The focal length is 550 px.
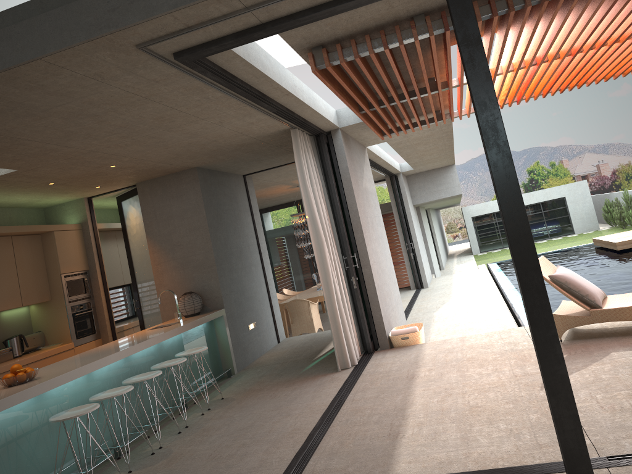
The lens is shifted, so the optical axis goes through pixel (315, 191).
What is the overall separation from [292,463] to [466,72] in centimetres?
294

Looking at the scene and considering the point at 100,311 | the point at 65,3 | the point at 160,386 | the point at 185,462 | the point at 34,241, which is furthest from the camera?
the point at 100,311

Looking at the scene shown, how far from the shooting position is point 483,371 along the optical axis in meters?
5.19

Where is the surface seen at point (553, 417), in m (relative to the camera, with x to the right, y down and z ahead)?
(1.24, 1.18, 2.85)

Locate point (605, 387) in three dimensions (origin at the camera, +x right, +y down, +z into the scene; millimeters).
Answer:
(2176, 1477, 4095)

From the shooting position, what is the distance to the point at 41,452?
433cm

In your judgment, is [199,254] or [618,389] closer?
[618,389]

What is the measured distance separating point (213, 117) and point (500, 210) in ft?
10.9

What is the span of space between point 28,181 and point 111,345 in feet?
7.21

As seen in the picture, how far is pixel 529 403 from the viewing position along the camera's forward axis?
411cm

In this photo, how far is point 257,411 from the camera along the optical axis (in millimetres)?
5453

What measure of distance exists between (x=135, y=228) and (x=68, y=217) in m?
0.99

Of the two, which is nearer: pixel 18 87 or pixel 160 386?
pixel 18 87

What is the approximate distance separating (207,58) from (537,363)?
3.99 meters

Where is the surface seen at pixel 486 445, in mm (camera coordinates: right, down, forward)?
(1107, 1659, 3552)

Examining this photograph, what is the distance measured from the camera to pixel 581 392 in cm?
411

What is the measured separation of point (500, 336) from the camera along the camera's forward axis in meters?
6.40

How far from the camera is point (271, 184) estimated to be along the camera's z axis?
11.7 metres

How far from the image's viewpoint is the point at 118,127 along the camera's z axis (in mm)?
5078

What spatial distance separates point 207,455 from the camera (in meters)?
4.49

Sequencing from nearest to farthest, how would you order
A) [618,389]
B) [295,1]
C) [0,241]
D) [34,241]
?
[295,1] → [618,389] → [0,241] → [34,241]

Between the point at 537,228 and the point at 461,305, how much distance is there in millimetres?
21770
